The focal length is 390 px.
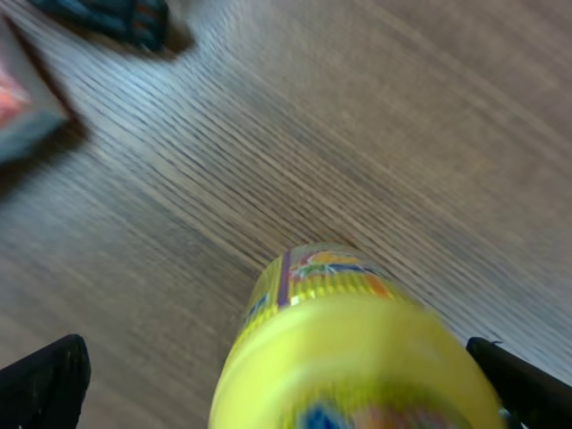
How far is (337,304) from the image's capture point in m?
0.07

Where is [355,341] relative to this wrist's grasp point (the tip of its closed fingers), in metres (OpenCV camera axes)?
(0.015, -0.013, -0.028)

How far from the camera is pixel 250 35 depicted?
0.15 m

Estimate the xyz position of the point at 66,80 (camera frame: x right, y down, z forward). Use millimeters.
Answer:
(-87, -53, 150)

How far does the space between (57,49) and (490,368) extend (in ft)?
0.59

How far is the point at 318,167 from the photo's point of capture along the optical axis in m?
0.15

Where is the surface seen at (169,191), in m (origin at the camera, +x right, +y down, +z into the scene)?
(-0.046, -0.009, 0.153)

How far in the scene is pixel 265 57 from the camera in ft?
0.49

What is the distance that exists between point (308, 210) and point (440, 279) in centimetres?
6.0

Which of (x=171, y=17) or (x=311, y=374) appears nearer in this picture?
(x=311, y=374)

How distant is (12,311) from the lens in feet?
0.52

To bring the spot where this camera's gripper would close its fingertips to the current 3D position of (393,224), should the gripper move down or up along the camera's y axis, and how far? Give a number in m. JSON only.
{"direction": "up", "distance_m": 0.031}

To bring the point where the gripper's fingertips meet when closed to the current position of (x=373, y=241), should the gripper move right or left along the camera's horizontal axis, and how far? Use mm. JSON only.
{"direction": "right", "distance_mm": 38}

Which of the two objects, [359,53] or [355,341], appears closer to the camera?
[355,341]

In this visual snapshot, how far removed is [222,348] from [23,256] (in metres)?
0.09

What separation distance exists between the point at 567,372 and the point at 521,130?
0.326 feet

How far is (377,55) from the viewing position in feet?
0.49

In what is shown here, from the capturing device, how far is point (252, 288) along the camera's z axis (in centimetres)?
15.7

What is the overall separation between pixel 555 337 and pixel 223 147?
15.3 cm

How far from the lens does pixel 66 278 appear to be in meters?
0.16

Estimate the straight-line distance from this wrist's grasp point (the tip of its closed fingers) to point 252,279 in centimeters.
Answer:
6.3

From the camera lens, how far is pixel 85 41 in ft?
0.49

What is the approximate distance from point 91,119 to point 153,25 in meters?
0.05

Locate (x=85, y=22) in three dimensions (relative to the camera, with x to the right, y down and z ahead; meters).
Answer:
(-0.068, -0.066, 0.129)

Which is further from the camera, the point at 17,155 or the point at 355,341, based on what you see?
the point at 17,155
